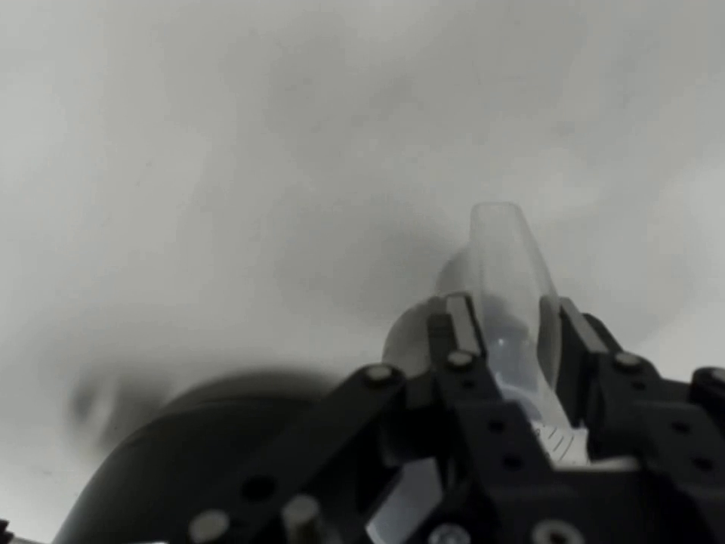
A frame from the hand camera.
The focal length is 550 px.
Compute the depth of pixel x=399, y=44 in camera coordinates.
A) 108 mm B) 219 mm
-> B)
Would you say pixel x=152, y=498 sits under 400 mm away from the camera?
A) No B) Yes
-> B)
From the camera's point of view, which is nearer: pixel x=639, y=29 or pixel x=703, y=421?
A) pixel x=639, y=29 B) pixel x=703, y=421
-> B)
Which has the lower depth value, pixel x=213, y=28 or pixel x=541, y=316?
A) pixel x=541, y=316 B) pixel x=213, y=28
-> A)
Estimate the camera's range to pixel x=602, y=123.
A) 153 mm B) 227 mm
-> B)
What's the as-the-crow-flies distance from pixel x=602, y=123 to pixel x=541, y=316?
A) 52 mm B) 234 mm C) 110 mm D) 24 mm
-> C)
